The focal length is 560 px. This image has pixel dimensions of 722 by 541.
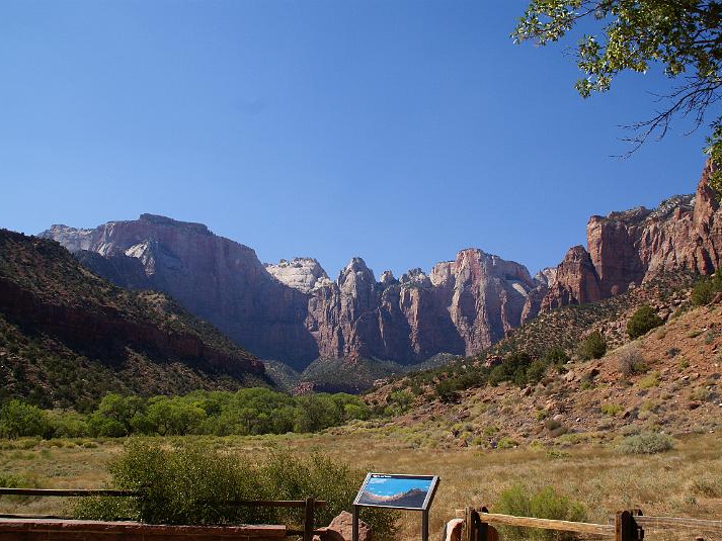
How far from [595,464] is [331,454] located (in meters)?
18.3

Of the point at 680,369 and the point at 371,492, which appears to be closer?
the point at 371,492

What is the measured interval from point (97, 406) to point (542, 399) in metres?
45.9

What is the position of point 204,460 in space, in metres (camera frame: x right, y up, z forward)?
(-3.09, -3.75, 11.08)

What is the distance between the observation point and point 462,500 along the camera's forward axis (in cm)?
1553

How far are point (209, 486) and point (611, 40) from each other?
396 inches

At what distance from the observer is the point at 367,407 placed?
236 ft

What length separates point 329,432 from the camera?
56.0 meters

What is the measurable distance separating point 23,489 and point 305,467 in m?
6.41

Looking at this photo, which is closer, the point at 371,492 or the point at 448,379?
the point at 371,492

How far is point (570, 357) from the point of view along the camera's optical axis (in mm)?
51033

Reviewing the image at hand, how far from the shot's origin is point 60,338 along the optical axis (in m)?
71.2

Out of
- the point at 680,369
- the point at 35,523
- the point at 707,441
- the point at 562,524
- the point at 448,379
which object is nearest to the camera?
the point at 562,524

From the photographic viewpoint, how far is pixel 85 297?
8082 centimetres

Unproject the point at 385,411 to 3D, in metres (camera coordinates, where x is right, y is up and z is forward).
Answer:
(2.95, -16.95, 67.13)

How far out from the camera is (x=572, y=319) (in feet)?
243

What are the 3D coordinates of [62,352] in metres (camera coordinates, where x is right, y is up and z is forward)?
(-36.00, -9.91, 68.29)

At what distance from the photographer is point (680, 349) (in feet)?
109

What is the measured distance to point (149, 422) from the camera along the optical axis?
173ft

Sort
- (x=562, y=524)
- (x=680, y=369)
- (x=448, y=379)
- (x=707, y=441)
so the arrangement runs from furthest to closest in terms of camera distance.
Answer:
1. (x=448, y=379)
2. (x=680, y=369)
3. (x=707, y=441)
4. (x=562, y=524)

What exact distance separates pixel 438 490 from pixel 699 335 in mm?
24200

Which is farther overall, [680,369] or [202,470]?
[680,369]

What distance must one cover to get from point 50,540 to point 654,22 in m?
11.7
